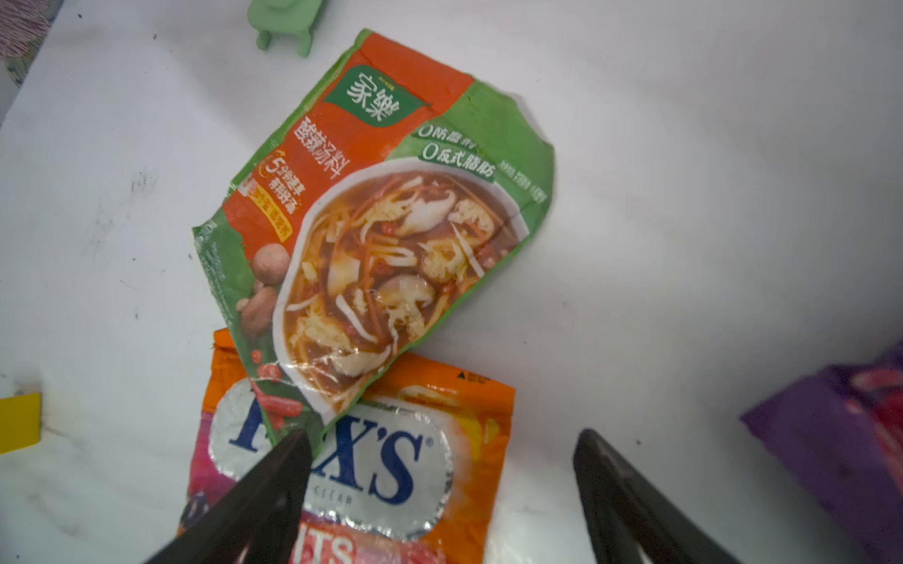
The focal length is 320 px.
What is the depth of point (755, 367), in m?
0.10
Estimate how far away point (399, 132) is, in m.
0.13
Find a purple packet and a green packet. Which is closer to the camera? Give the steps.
Purple packet: at (807, 418), depth ~ 7.7 cm
Green packet: at (393, 192), depth ~ 12.6 cm
Depths: 7.7 < 12.6
Closer to the camera: purple packet
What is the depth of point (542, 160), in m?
0.12
